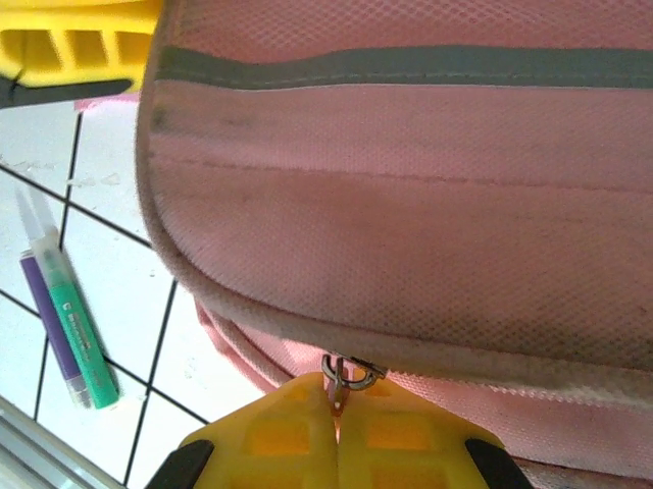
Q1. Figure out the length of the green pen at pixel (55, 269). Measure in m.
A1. 0.147 metres

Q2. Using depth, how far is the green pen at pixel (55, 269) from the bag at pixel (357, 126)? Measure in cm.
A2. 28.4 centimetres

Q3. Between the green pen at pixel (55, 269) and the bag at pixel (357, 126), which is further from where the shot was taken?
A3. the green pen

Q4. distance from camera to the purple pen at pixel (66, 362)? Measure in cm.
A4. 29.2 centimetres

